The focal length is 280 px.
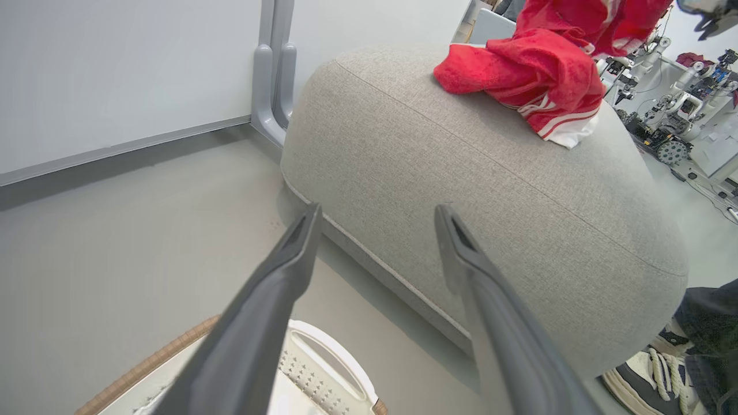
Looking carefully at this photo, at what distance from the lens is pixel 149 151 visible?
1.857ft

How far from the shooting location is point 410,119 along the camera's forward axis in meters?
0.34

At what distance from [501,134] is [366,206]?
190mm

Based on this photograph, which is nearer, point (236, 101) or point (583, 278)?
point (583, 278)

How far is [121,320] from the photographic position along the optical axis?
351mm

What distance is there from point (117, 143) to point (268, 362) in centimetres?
57.3

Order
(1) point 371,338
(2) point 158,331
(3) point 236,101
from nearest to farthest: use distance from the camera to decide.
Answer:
(2) point 158,331
(1) point 371,338
(3) point 236,101

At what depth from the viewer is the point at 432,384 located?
0.43m

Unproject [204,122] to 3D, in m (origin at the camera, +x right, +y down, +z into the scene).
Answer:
(-0.335, -0.153, 0.562)

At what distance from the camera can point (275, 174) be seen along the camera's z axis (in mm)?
642

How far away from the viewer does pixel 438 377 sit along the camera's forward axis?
0.44 m

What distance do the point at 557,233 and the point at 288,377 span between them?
1.126 ft

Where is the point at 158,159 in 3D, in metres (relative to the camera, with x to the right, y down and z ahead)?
(-0.428, -0.077, 0.557)

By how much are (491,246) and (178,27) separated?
21.77 inches

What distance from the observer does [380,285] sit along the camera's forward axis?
526 millimetres

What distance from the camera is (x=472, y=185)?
1.019 ft

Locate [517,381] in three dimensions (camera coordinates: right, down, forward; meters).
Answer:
(0.028, 0.035, 0.052)

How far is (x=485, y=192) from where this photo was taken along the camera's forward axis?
30.7cm

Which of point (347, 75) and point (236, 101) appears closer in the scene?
point (347, 75)

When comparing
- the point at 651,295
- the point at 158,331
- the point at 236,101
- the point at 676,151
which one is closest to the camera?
the point at 651,295

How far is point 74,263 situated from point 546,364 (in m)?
0.56

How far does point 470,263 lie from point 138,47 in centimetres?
54.6
